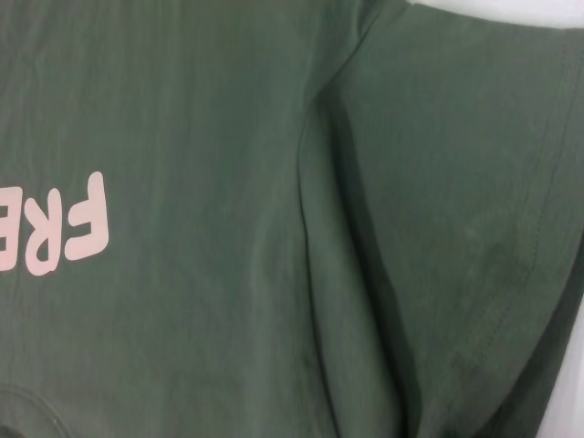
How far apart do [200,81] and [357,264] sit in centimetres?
13.2

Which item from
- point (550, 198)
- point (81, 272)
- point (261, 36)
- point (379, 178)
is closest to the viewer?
point (550, 198)

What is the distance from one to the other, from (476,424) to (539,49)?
0.137 metres

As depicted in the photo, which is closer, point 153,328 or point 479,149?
point 479,149

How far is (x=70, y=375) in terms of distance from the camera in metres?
0.303

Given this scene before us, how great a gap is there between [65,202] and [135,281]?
0.077 meters

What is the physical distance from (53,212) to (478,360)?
0.254 metres

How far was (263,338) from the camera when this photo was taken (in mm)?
243

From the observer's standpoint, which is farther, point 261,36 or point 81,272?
point 81,272

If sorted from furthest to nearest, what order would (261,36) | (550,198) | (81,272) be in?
1. (81,272)
2. (261,36)
3. (550,198)

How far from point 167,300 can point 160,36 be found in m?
0.145

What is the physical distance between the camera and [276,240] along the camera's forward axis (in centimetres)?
24.7

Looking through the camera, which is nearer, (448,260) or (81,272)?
(448,260)

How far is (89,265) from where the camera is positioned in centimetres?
30.8

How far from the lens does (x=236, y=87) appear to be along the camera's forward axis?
0.273 meters

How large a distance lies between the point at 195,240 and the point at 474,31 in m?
0.155

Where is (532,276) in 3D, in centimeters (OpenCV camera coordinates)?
(8.1, 1.9, 19.3)

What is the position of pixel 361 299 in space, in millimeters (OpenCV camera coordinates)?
(25, 31, 218)

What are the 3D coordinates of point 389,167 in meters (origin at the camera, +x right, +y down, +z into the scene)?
(0.037, -0.022, 0.226)

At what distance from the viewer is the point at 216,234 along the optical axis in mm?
266

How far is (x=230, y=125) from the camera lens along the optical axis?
0.272 m

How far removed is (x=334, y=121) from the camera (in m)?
0.241

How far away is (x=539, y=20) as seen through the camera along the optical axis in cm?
20.6
